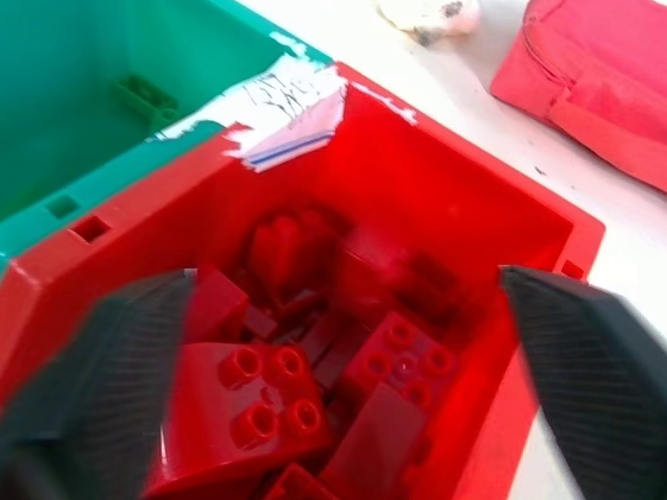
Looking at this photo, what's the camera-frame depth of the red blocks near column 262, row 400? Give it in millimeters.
about 128mm

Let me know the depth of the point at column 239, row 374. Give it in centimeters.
about 12.5cm

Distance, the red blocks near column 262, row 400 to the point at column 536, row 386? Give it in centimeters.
about 7.2cm

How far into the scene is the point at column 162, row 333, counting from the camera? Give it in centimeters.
about 8.2cm

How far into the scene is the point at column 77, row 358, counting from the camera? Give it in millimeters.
about 62mm

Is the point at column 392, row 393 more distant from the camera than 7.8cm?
yes

